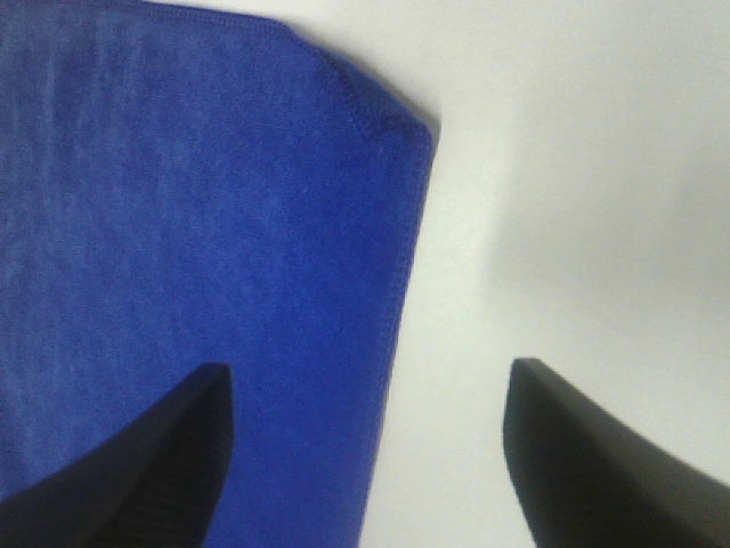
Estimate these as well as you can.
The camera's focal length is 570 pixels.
Prompt: How much distance separates the camera from the point at (245, 82)?
Response: 9.1 inches.

Prompt: Range to the point at (145, 271)?
Response: 10.9 inches.

Prompt: Depth to the point at (103, 158), please.
Response: 10.9 inches.

Prompt: Work out how far the point at (139, 31) is from the camera's viewpoint.
Response: 10.0 inches.

